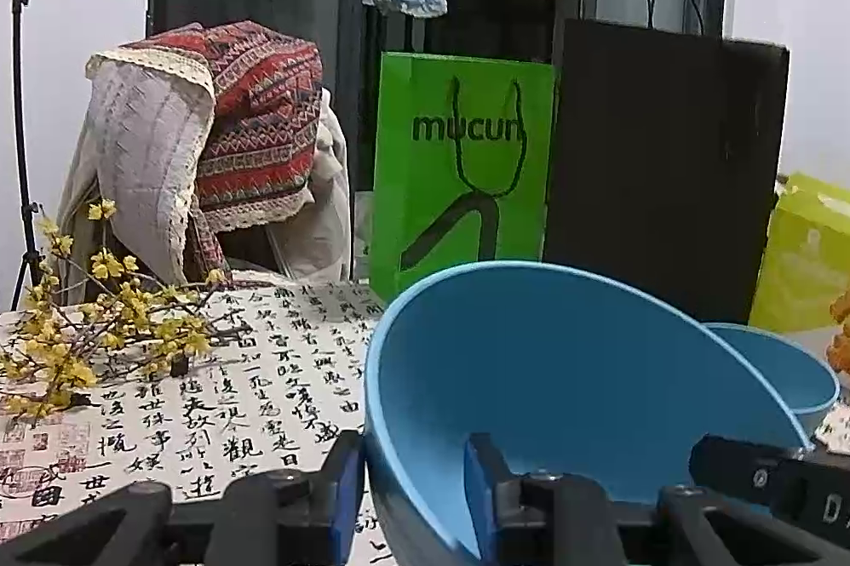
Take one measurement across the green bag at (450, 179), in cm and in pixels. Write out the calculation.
Real span: about 19.3 cm
Opposite edges: (374, 175), (545, 185)
Span in pixels = sqrt((545 - 374)^2 + (185 - 175)^2) = 171 px
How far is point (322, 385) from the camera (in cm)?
55.7
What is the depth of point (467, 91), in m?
0.64
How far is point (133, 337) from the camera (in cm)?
56.4
